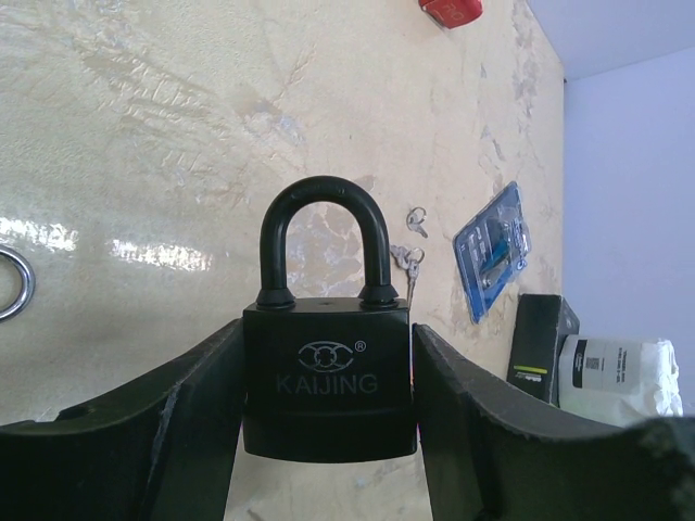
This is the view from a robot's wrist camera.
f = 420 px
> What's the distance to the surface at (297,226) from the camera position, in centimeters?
Approx. 26.9 centimeters.
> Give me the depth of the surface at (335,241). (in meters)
Approx. 0.294 meters.
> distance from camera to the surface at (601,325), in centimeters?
Approx. 72.0 centimeters.
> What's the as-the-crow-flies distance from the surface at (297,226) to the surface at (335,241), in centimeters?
Approx. 3.5 centimeters.
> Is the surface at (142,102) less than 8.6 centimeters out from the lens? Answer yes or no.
No.
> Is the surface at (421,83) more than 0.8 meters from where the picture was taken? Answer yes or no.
No.
